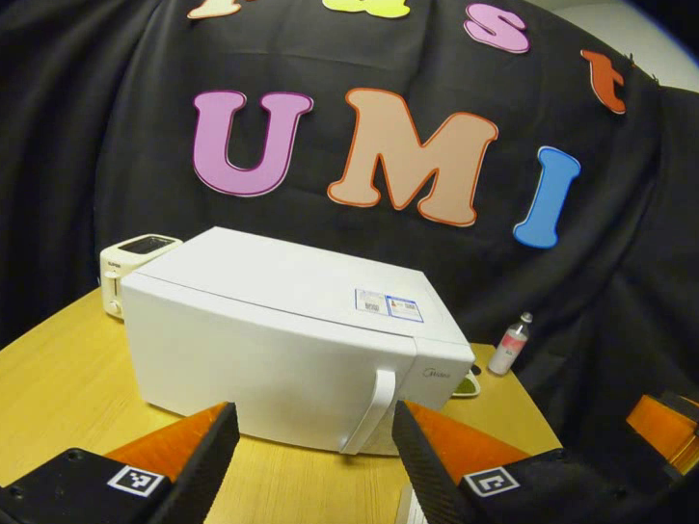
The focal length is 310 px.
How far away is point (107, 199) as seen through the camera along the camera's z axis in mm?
675

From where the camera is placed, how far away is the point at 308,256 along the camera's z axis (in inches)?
19.08

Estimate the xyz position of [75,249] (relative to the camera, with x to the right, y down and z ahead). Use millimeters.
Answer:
(-810, -53, 648)

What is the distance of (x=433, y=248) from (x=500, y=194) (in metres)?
0.23

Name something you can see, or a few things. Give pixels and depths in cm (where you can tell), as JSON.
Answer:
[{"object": "cream toaster", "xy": [134, 259], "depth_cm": 52.1}, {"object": "white microwave", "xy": [280, 347], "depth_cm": 28.6}, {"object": "wooden table", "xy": [46, 393]}]

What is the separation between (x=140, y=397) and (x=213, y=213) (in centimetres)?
54.0

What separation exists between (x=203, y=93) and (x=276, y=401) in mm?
824

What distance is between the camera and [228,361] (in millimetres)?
294

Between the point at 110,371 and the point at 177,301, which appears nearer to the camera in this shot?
the point at 177,301

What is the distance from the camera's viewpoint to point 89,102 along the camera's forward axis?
1.668ft

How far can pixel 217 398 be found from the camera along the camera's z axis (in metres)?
0.32

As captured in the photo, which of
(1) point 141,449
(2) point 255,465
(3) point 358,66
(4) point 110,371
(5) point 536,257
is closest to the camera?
(1) point 141,449

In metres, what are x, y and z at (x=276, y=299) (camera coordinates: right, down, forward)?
(-0.078, 0.045, 0.319)

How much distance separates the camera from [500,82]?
0.55 meters

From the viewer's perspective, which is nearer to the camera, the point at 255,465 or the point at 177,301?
the point at 177,301

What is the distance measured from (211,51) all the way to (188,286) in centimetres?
79.9

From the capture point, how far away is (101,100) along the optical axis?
1.803 ft

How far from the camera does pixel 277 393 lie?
1.011ft
